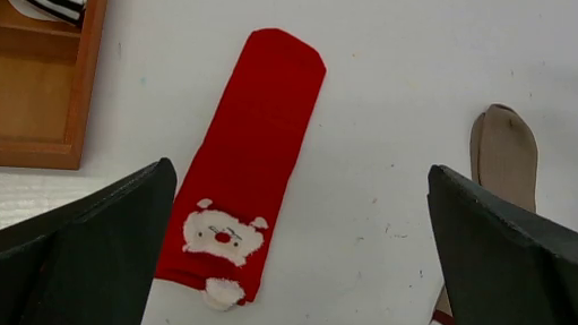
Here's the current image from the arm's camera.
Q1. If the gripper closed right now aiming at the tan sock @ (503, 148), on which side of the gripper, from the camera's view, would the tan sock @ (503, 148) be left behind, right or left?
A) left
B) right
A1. B

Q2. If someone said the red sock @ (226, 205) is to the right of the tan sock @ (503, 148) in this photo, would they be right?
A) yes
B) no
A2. B

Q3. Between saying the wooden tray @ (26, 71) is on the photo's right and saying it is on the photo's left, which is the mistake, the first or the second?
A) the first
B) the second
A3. A

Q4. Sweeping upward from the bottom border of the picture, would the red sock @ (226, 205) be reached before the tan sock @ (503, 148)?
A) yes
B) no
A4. A

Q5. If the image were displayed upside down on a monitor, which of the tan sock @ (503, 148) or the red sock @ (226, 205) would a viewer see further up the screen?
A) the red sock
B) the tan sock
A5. A

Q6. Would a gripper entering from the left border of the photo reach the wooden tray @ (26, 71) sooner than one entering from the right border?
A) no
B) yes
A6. B

